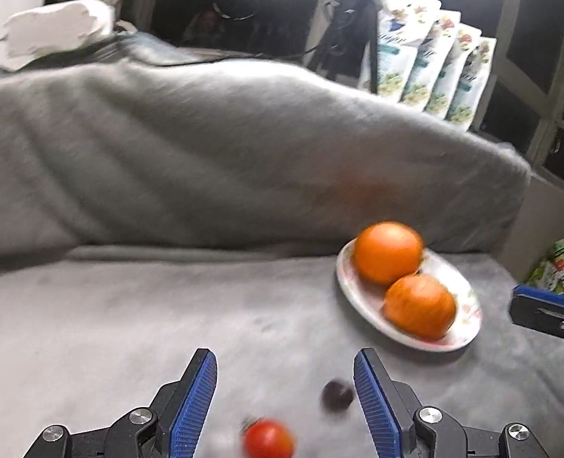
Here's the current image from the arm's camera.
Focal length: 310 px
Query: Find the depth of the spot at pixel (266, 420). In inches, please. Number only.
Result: 6.8
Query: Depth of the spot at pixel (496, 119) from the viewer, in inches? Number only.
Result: 51.5
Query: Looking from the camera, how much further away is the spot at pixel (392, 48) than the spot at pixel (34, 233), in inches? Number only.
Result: 8.2
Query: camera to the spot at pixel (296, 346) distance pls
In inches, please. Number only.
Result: 10.0
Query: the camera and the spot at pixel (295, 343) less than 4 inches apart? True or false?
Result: false
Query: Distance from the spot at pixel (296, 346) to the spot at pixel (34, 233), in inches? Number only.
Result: 11.1
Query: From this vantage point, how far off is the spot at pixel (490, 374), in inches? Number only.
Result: 10.1
